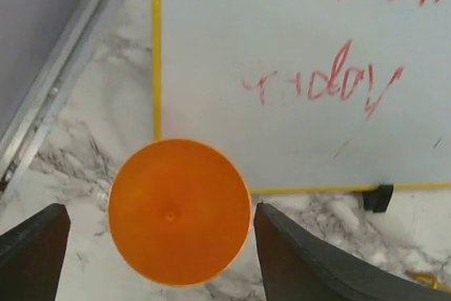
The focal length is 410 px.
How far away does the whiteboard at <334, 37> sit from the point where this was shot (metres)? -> Looks like 0.279 metres.
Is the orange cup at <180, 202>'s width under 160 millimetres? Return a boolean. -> true
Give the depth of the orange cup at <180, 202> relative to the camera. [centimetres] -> It's roughly 25.6 centimetres from the lens.
